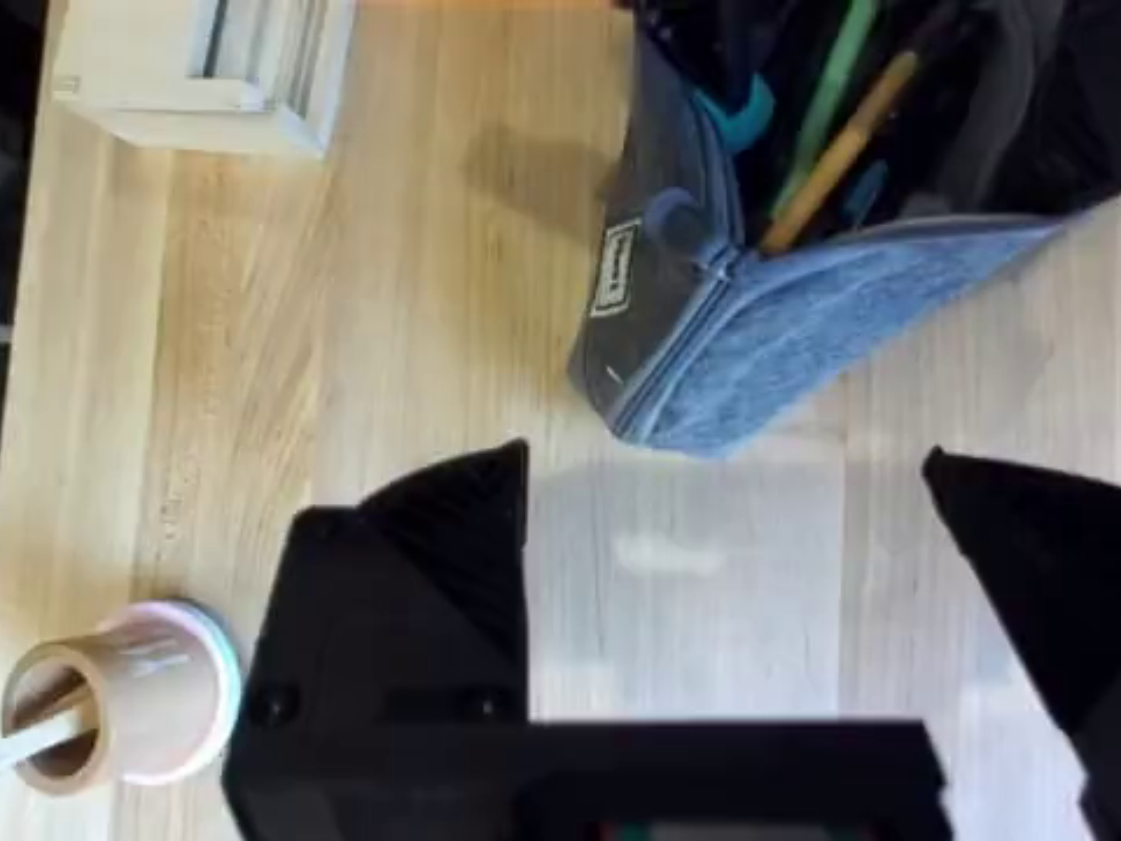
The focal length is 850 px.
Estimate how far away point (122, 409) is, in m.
0.429
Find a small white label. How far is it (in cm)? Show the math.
Location: (615, 269)
Endpoints: (609, 314), (620, 225)
Apparent size = √((620 − 609)² + (314 − 225)²) = 90 px
Actual size ≈ 3.5 cm
Distance from the camera = focal length × actual size ÷ apparent size = 850 × 3.5 ÷ 90 = 33.1 cm
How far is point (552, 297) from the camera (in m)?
0.372
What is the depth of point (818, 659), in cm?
32.8
